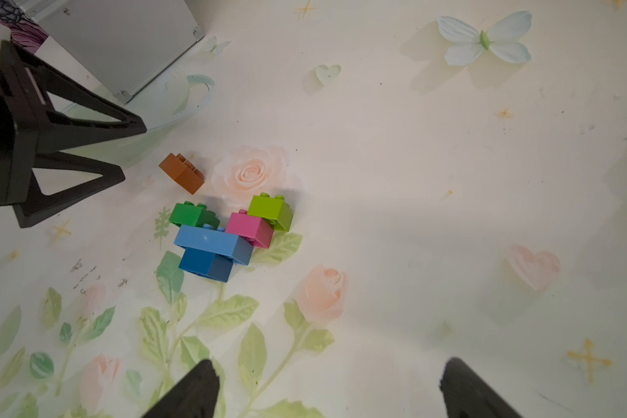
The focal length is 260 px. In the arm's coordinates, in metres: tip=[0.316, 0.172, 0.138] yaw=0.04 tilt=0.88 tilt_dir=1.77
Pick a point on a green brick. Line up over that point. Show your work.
Green brick: at (269, 208)
Going straight down, the gripper lands at: (362, 351)
Offset right in the picture ≈ -0.079 m
Offset up in the picture ≈ 0.112 m
Picture right, in the arm's axes = (cos(yaw), sin(yaw)) = (cos(0.04), sin(0.04)) = (0.999, 0.040)
Picture up, in the arm's axes = (-sin(yaw), cos(yaw)) = (-0.040, 0.999)
Move = offset right × picture right + offset up × picture up = -0.079 × (0.999, 0.040) + 0.112 × (-0.040, 0.999) = (-0.083, 0.109) m
New position = tip + move = (0.316, 0.172) + (-0.083, 0.109) = (0.233, 0.281) m
Distance to move = √((-0.083)² + 0.109²) = 0.137 m
Already lined up (within 0.02 m)? 0.137 ≥ 0.02, so no
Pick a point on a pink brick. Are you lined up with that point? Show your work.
Pink brick: at (245, 225)
Going straight down, the gripper lands at: (362, 351)
Offset right in the picture ≈ -0.100 m
Offset up in the picture ≈ 0.097 m
Picture right, in the arm's axes = (cos(yaw), sin(yaw)) = (cos(0.04), sin(0.04)) = (0.999, 0.040)
Picture up, in the arm's axes = (-sin(yaw), cos(yaw)) = (-0.040, 0.999)
Move = offset right × picture right + offset up × picture up = -0.100 × (0.999, 0.040) + 0.097 × (-0.040, 0.999) = (-0.104, 0.093) m
New position = tip + move = (0.316, 0.172) + (-0.104, 0.093) = (0.212, 0.265) m
Distance to move = √((-0.104)² + 0.093²) = 0.140 m
Lined up (within 0.02 m)? 0.140 ≥ 0.02, so no
